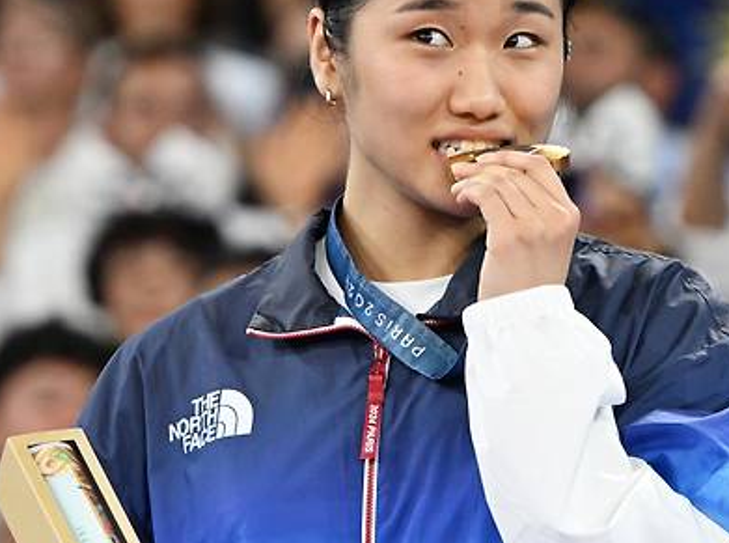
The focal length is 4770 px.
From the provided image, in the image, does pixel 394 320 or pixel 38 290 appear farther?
pixel 38 290

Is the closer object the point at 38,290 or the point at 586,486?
the point at 586,486

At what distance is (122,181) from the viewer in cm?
1399

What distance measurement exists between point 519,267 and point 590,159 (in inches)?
264

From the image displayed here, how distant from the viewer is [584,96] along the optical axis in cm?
1260

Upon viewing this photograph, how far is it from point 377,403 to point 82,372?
22.5 ft

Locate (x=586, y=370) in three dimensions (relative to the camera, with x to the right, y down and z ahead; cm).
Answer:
(24, 11, 513)

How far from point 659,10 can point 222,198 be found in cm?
137

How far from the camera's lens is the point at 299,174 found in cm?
1362

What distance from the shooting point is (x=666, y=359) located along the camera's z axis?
5457mm

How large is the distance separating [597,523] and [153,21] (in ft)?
32.9

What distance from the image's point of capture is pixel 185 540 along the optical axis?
5.62 metres

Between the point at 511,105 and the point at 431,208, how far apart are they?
0.88 feet

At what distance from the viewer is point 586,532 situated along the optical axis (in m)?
4.97

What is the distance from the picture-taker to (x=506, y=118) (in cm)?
550

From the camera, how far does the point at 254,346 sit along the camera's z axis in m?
5.81

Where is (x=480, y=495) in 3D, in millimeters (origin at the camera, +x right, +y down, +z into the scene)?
(130, 252, 5381)

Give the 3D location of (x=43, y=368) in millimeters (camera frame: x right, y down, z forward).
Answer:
(-840, 254, 12506)

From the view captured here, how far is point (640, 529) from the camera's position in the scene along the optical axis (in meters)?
5.01

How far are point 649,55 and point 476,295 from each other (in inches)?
290

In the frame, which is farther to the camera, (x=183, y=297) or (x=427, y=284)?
(x=183, y=297)
